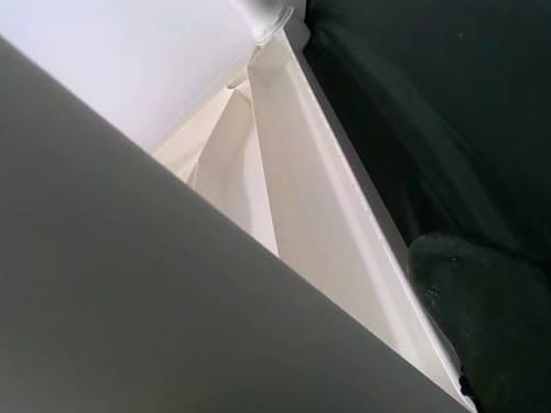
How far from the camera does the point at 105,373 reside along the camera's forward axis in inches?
2.95

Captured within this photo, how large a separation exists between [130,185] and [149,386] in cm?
4.0

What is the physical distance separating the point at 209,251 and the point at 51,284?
0.106ft

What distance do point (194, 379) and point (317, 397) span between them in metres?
0.028

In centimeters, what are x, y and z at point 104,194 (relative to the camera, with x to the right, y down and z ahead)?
(-3.5, -0.3, 8.9)

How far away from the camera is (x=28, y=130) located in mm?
87

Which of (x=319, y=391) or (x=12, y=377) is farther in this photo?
(x=319, y=391)

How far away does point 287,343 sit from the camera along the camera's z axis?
3.81 inches

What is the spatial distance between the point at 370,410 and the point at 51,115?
0.308ft

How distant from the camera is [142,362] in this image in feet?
0.260

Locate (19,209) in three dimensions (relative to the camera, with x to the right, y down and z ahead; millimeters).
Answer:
(-47, 1, 79)

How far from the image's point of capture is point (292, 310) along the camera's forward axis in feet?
0.332

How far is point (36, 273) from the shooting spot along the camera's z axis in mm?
76

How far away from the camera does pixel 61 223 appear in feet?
0.269

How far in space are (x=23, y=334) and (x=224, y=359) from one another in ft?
0.120

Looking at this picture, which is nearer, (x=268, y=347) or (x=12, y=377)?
(x=12, y=377)

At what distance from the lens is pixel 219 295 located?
0.305ft

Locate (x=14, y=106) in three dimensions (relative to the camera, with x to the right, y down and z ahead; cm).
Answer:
(-5.3, -2.0, 8.8)

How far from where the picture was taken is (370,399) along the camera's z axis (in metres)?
0.102
